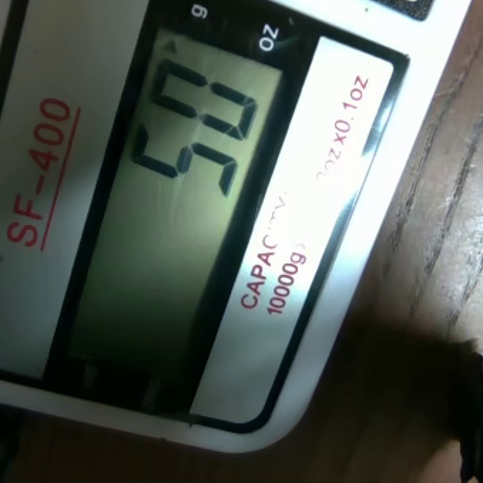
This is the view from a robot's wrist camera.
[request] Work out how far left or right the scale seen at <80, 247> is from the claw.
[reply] From here, 25 millimetres left.
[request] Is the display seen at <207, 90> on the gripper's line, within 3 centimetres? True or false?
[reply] False.
